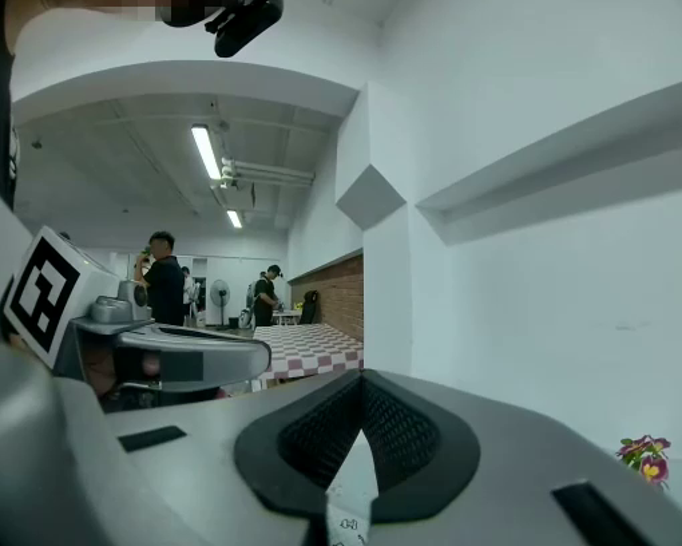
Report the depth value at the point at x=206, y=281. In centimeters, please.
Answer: 470.4 centimeters
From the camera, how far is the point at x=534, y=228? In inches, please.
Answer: 16.4 inches
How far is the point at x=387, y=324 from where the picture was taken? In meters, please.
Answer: 0.836 meters
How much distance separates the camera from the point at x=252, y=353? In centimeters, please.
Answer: 13.0 centimeters
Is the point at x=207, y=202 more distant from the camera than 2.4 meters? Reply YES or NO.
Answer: YES
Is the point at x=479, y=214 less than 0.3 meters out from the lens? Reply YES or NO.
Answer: NO
